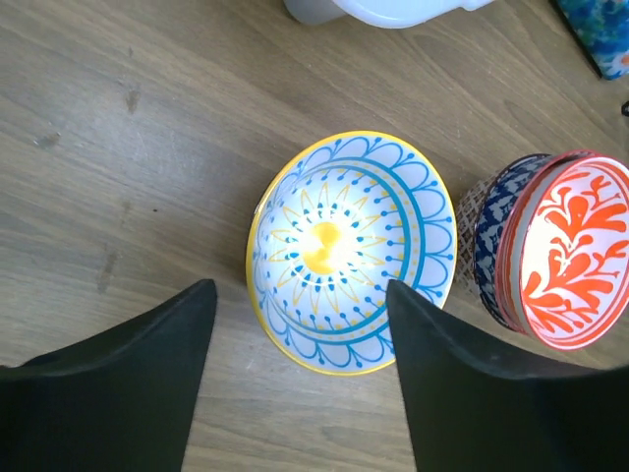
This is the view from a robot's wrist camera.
more distant of the red-orange floral bowl at pixel (570, 251) / the spot at (578, 16):
The spot at (578, 16)
more distant of the spot at (209, 315) / the yellow-rimmed bowl at pixel (349, 251):
The yellow-rimmed bowl at pixel (349, 251)
more distant of the spot at (483, 40) / the spot at (111, 66):
The spot at (483, 40)
more distant of the spot at (138, 134) / the spot at (340, 408):
The spot at (340, 408)
distance from camera to the spot at (606, 209):
24.8 cm
the red-orange floral bowl at pixel (570, 251) → the yellow-rimmed bowl at pixel (349, 251) length:
16.1 cm
